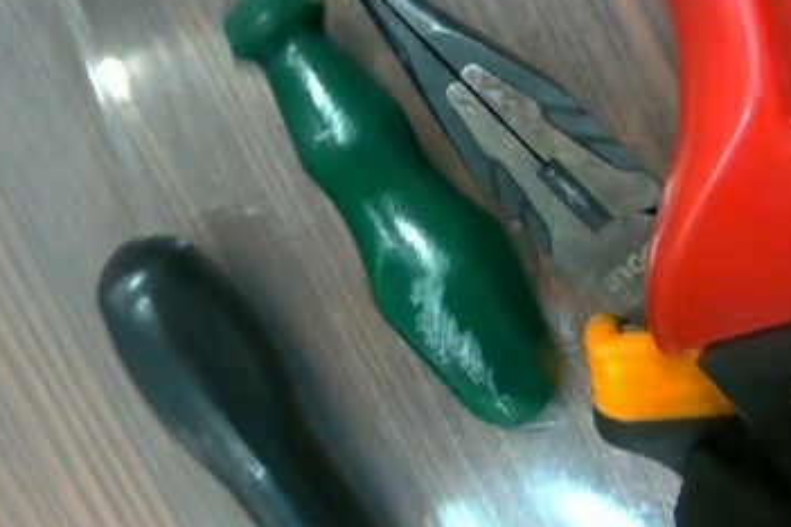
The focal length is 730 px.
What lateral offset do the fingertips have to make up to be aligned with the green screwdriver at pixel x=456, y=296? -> right by 17 mm
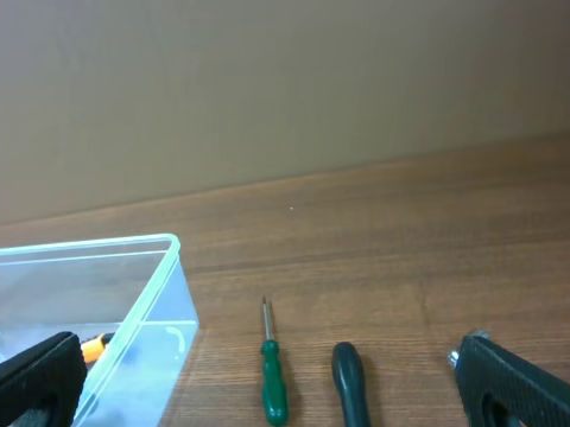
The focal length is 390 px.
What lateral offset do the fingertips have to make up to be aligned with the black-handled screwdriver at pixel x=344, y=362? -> right by 53 mm
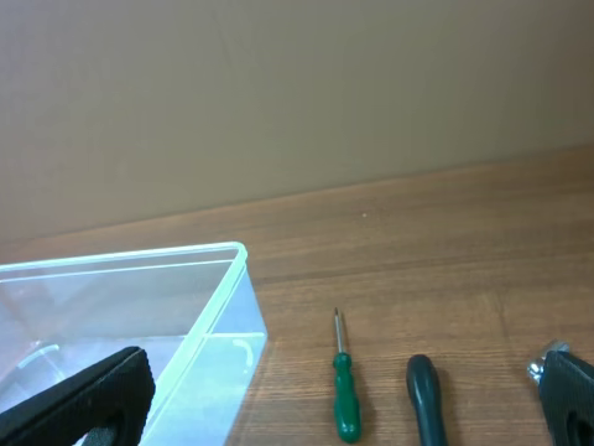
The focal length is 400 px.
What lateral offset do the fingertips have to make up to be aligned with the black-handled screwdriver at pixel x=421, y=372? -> right by 52 mm
